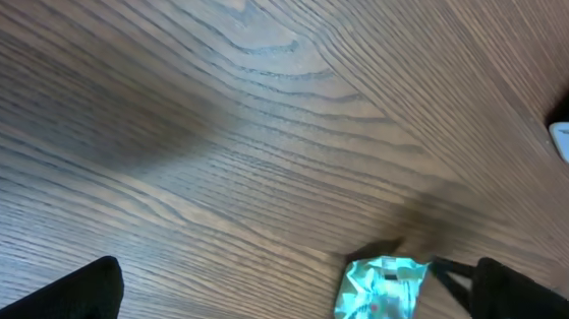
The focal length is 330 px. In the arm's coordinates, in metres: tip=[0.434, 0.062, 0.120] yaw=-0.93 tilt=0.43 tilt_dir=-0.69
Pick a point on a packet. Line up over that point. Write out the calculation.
Packet: at (378, 296)
Spot straight below the gripper: (207, 146)
Error right in the image ≈ 0.124 m
Error up in the image ≈ -0.136 m
Image right, in the arm's axes = (cos(yaw), sin(yaw)) = (cos(-0.93), sin(-0.93)) = (0.598, -0.802)
Image up, in the arm's axes = (-sin(yaw), cos(yaw)) = (0.802, 0.598)
Move = error right · image right + error up · image up = 0.124 · (0.598, -0.802) + (-0.136) · (0.802, 0.598) = (-0.035, -0.181) m
Goal = tip + move = (0.434, 0.062) + (-0.035, -0.181) = (0.399, -0.119) m
Length of the move = √((-0.035)² + (-0.181)²) = 0.184 m
Lined up before the move (within 0.02 m)? 0.184 ≥ 0.02, so no
